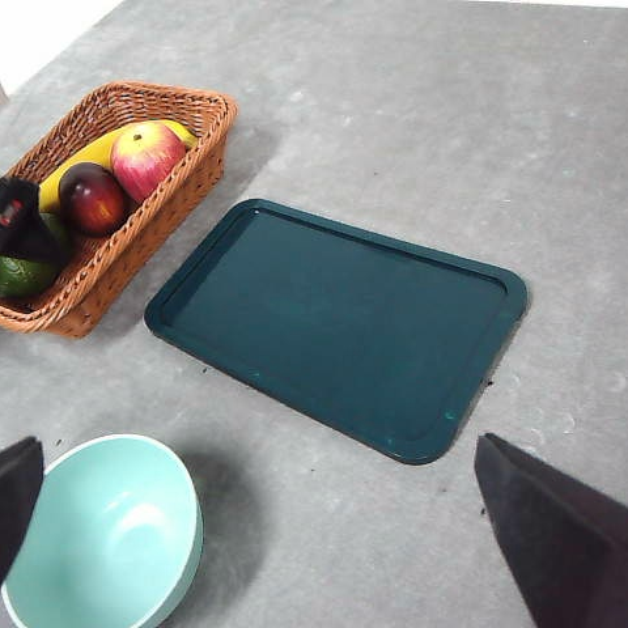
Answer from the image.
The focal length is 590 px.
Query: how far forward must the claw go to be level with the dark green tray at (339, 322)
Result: 30.5 cm forward.
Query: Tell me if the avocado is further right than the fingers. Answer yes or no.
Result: no
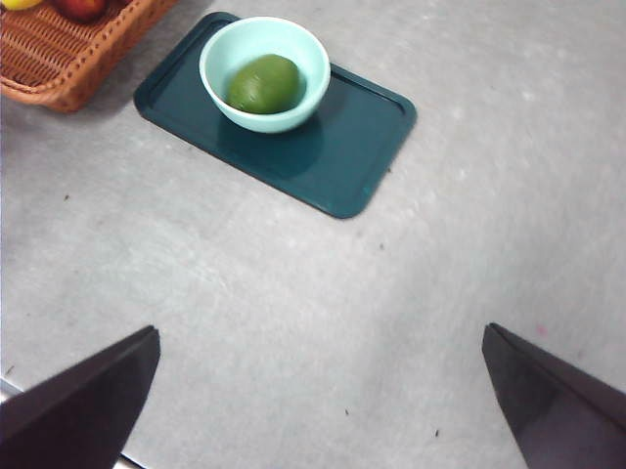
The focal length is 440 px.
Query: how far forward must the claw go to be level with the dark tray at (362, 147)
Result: 35.5 cm forward.
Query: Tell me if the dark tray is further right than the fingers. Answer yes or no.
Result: yes
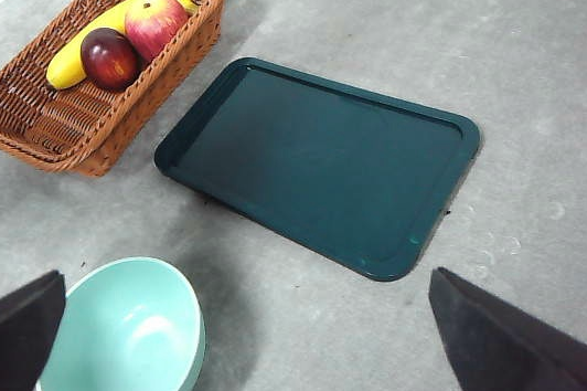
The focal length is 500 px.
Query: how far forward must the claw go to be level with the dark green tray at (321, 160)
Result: 30.6 cm forward.
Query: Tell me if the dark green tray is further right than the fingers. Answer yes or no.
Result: yes
